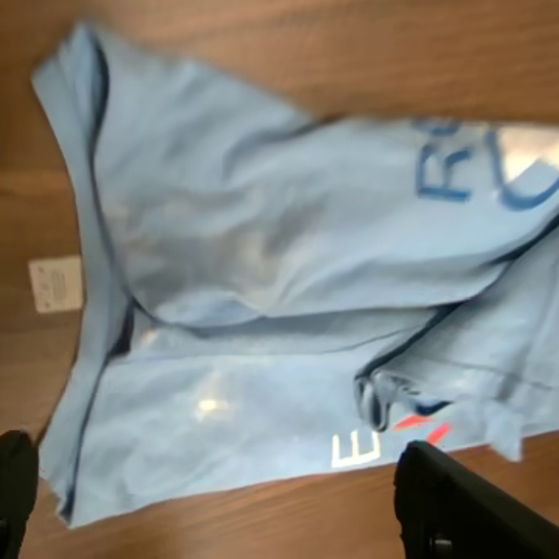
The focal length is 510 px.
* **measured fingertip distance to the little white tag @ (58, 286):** 16.9 centimetres
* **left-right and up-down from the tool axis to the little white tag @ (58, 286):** 7.8 centimetres left; 3.7 centimetres down
